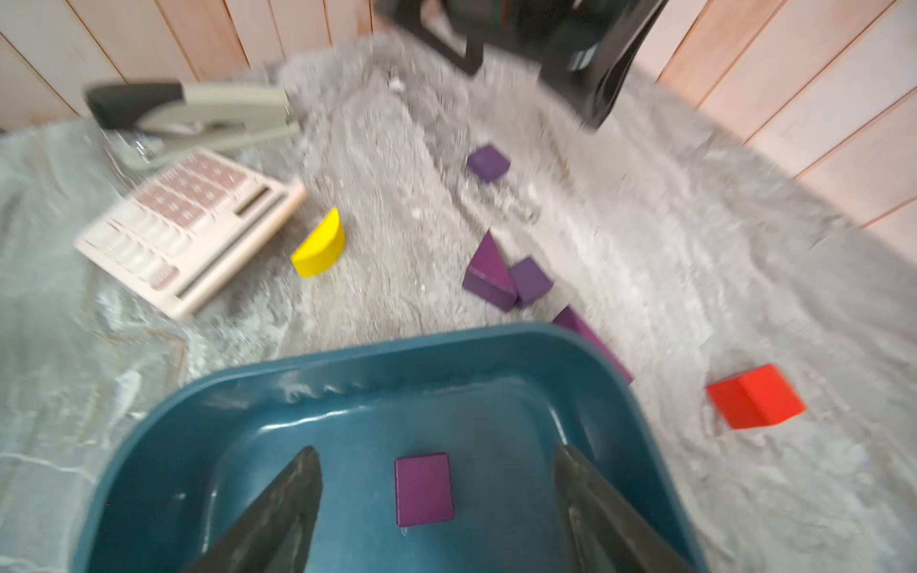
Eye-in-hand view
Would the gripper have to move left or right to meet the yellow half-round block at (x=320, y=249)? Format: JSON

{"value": "left"}

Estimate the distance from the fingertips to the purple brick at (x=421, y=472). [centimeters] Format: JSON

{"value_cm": 8.4}

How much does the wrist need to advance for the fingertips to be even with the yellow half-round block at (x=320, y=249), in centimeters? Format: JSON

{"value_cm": 15.7}

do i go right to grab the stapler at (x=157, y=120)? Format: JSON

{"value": false}

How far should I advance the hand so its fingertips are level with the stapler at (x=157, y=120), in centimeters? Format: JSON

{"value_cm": 24.2}

